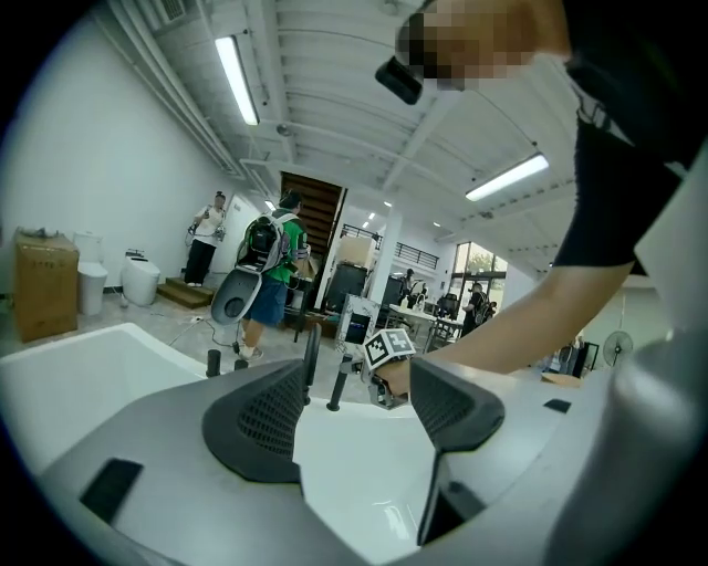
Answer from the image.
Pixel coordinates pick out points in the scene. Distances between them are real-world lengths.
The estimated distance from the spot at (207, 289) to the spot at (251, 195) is 10 ft.
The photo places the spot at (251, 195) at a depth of 13 ft.
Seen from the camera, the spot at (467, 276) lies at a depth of 19 ft.
